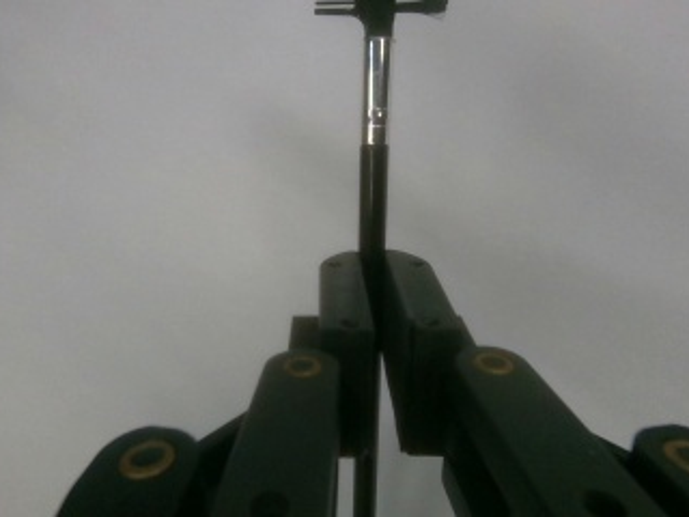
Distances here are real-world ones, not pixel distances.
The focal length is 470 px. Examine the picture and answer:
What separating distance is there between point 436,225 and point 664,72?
0.311ft

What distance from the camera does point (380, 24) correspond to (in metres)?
0.09

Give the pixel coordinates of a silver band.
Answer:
[375, 98]

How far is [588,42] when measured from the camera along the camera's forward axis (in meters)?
0.17

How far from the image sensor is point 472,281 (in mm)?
164

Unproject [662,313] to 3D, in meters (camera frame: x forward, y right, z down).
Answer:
(0.154, 0.103, 0.018)

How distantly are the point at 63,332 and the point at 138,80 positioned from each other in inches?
4.29

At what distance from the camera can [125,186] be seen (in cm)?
18.8

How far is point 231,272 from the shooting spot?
0.580 ft

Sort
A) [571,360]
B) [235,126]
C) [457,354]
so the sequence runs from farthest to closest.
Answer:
[235,126]
[571,360]
[457,354]

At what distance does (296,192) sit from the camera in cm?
17.8

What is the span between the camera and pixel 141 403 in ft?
0.57

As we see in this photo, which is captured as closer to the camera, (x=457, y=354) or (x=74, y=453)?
(x=457, y=354)

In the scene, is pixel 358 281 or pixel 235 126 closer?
pixel 358 281

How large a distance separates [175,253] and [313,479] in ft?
0.50

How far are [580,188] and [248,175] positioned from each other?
120 mm

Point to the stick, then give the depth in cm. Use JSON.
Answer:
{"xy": [373, 188], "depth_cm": 8.8}

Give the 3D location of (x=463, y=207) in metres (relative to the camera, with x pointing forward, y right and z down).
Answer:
(0.168, 0.042, -0.018)

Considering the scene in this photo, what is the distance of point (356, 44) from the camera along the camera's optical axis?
0.601ft
